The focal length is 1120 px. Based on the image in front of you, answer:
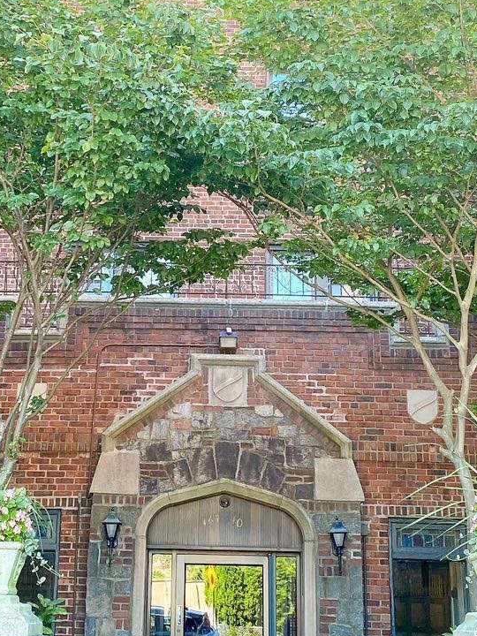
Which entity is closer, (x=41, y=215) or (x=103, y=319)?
(x=41, y=215)

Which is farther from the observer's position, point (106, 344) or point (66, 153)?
point (106, 344)

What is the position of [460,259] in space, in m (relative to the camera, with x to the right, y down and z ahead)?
(1.88, -0.51, 9.60)

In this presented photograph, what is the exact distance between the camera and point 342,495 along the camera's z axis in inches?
512

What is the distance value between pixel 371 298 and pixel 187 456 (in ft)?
9.49

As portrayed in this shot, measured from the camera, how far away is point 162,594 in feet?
43.3

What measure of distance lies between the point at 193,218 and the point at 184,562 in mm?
4336

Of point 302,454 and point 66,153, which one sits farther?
point 302,454

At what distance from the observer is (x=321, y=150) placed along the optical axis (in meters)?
8.20

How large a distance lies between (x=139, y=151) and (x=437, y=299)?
3533 millimetres

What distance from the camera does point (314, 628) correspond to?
41.9ft

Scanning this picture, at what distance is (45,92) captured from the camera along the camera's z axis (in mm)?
8176

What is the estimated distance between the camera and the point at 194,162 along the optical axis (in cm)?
906

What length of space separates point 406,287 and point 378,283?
5.07 feet

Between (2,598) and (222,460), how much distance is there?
6.52 meters

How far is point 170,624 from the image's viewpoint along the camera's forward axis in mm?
13105

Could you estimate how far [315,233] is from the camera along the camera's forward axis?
9.42m

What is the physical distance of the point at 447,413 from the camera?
28.3ft

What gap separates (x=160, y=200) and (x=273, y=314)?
15.3 feet

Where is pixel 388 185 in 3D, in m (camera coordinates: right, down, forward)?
(1.18, -1.05, 8.85)

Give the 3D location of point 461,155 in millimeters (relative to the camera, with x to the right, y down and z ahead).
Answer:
(1652, -1213, 8323)
